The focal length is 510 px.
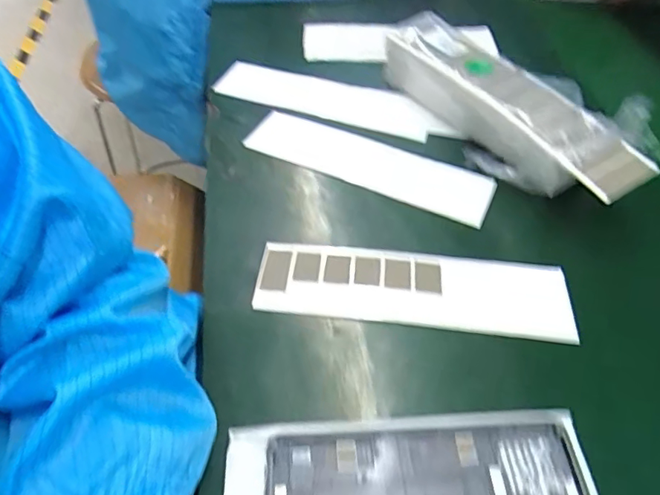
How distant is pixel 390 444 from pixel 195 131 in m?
0.766

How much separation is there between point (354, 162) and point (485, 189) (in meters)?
0.114

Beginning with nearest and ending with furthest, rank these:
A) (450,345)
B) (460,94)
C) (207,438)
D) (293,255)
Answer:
(207,438), (450,345), (293,255), (460,94)

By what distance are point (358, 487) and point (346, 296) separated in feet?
0.412

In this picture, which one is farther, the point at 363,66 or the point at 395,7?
the point at 395,7

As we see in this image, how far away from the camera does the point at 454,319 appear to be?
34.5 centimetres

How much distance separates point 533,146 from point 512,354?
6.61 inches

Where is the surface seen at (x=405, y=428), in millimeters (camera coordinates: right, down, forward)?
(43, 103, 292)

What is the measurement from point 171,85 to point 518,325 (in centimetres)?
73.9

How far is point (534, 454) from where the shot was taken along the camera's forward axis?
0.284 meters

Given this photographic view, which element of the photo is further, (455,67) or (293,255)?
(455,67)

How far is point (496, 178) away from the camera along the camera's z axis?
431 millimetres

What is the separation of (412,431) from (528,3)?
25.38 inches

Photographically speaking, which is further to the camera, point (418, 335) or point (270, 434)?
point (418, 335)

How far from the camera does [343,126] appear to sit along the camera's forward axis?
489mm

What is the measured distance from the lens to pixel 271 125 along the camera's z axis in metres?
0.490

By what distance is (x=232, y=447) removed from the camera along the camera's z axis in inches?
11.28

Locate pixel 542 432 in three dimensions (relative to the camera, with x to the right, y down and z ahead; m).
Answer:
(0.120, 0.105, 0.292)

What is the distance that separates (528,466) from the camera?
0.919ft

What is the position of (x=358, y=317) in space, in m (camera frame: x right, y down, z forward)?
(0.019, 0.047, 0.346)

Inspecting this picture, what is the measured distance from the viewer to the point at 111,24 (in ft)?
2.854

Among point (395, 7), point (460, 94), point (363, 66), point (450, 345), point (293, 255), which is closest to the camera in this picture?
point (450, 345)

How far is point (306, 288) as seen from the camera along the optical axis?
1.181 feet
